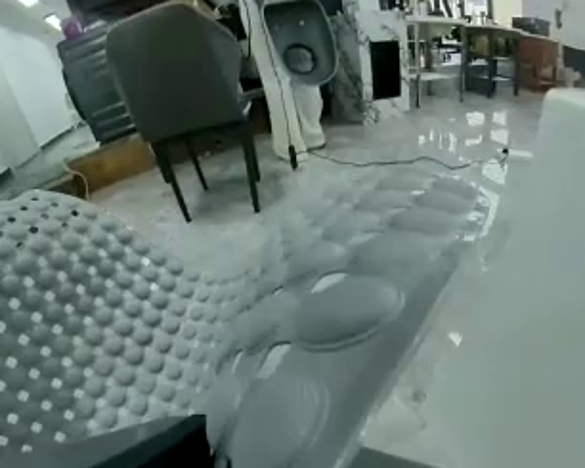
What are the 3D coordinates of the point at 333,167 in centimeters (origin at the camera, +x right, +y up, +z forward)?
(21.6, 34.6, 153.4)

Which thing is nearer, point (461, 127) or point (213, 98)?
point (213, 98)

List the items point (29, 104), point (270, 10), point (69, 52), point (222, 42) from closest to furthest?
point (222, 42) < point (270, 10) < point (69, 52) < point (29, 104)

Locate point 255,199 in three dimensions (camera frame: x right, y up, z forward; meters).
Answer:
(-0.150, 0.144, 1.194)

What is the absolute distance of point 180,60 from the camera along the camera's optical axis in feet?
2.545

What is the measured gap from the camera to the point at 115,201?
1605mm

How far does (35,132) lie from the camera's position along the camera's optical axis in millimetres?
2903

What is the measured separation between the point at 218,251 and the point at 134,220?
0.635m

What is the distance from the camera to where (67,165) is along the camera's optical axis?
171.0cm

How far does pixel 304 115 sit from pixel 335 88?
773mm

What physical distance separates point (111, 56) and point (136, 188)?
3.822 feet

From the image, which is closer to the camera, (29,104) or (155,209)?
(155,209)

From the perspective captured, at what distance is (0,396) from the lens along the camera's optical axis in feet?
0.462

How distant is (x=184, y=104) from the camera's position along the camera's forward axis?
881 mm

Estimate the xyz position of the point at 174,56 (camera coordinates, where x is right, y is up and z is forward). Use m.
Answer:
(-0.322, 0.546, 0.764)

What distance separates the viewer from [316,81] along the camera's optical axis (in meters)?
1.326

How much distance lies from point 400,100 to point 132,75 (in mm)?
2018

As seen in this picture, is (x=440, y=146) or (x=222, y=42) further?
(x=440, y=146)

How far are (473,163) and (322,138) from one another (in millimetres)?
842

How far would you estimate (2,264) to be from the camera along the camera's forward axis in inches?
7.36

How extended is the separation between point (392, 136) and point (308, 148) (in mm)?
563

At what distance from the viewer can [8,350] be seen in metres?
0.165

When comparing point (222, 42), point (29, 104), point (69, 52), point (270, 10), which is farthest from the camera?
point (29, 104)
